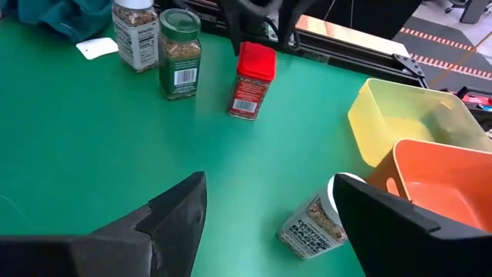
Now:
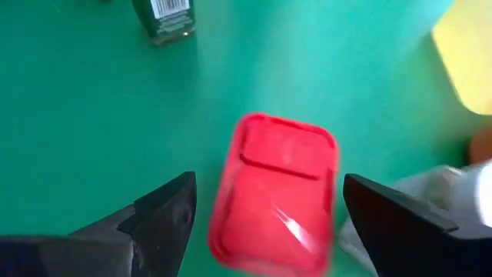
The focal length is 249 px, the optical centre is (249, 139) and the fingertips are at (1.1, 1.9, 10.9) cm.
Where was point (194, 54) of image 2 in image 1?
[193, 109]
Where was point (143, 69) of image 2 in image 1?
[158, 114]
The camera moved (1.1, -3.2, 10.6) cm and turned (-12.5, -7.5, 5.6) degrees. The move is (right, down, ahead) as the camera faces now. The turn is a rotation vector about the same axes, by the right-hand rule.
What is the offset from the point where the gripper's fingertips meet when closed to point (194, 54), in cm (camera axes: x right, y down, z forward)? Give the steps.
Same point in image 1: (193, 109)
Lens distortion: small
Corrected for the turn = (193, 109) rotated by (12.5, 7.5, -5.6) degrees = (219, 57)
Parallax in x = 219 - 194 = 25 px
Pixels from centre = 219 - 249 = -30 px
Depth = (focal length * move right - pixels from centre * move ahead) / parallax = (249 * 1.1 - (-30) * 10.6) / 25 = (273.9 - (-318)) / 25 = 591.9 / 25 = 23.7 cm
Right of the camera = (x - centre x) * depth / focal length = (194 - 249) * 23.7 / 249 = -5.2 cm
Down from the camera = (y - centre y) * depth / focal length = (54 - 139) * 23.7 / 249 = -8.1 cm
From the fingertips = (right, down, depth) - fingertips = (-5.2, -8.1, 23.7) - (1.1, 1.9, 10.9) = (-6.3, -10.0, 12.8) cm
Between the fingers? no
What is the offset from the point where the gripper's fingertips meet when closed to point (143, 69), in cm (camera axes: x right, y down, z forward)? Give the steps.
Same point in image 1: (158, 114)
Lens distortion: small
Corrected for the turn = (158, 114) rotated by (12.5, 7.5, -5.6) degrees = (186, 67)
Parallax in x = 186 - 143 = 43 px
Pixels from centre = 186 - 249 = -63 px
Depth = (focal length * move right - pixels from centre * move ahead) / parallax = (249 * 1.1 - (-63) * 10.6) / 43 = (273.9 - (-667.8)) / 43 = 941.7 / 43 = 21.9 cm
Right of the camera = (x - centre x) * depth / focal length = (143 - 249) * 21.9 / 249 = -9.3 cm
Down from the camera = (y - centre y) * depth / focal length = (69 - 139) * 21.9 / 249 = -6.2 cm
From the fingertips = (right, down, depth) - fingertips = (-9.3, -6.2, 21.9) - (1.1, 1.9, 10.9) = (-10.4, -8.1, 11.0) cm
Between the fingers? no
